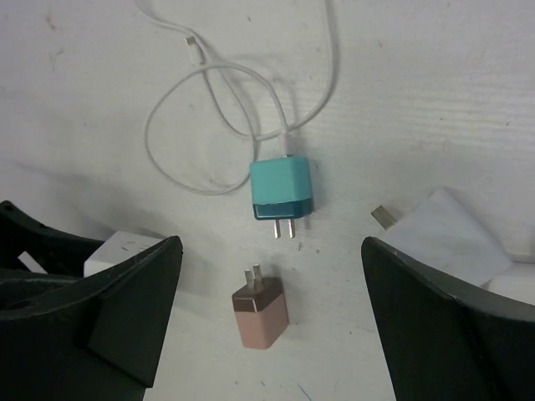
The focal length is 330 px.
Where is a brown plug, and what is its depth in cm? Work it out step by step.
Position in the image: (259, 302)
Endpoints: (253, 269), (267, 347)
Size in pixels = sqrt((267 - 253)^2 + (347 - 269)^2) = 79 px
Physical size: about 6.4 cm
Depth = focal length * physical size / size in pixels = 330 * 6.4 / 79 = 26.7 cm
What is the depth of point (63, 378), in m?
0.069
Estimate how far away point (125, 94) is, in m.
0.336
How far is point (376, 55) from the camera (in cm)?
22.0
